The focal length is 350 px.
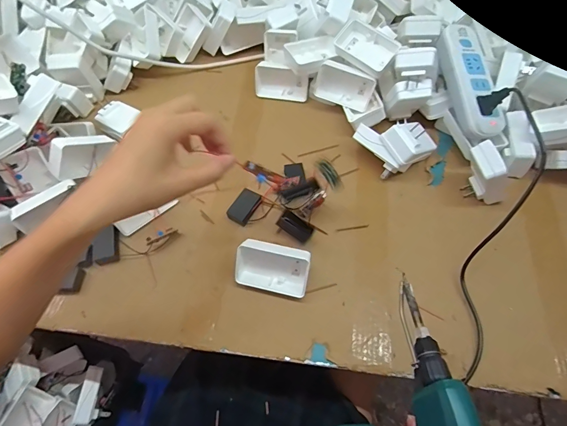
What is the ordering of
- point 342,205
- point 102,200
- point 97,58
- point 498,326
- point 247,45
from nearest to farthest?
point 102,200 < point 498,326 < point 342,205 < point 97,58 < point 247,45

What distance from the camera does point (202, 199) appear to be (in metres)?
0.523

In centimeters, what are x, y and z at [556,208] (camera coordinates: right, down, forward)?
(38.3, -0.7, 49.5)

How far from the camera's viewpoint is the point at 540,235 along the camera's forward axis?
0.473 m

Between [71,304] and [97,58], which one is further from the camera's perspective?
[97,58]

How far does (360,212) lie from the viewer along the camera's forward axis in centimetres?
50.8

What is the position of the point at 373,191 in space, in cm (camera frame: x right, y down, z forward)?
(13.4, -3.2, 52.5)

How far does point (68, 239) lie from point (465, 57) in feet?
1.783

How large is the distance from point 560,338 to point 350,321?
0.247m

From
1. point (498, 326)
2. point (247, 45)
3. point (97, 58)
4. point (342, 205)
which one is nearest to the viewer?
point (498, 326)

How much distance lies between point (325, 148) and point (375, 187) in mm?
102

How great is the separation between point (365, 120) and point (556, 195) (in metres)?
0.293

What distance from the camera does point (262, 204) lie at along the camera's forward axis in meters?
0.514

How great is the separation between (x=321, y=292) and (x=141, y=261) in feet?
0.802

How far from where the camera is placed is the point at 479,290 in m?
0.449

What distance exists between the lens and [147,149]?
28.1 centimetres

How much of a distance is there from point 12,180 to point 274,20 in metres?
0.467

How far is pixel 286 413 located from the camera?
19.39 inches

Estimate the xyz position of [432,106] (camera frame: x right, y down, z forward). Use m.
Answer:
(0.229, -0.165, 0.544)

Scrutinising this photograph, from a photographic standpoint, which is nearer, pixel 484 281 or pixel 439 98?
pixel 484 281

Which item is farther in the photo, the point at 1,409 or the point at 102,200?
the point at 1,409

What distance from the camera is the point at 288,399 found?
19.71 inches

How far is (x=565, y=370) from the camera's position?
0.397 meters
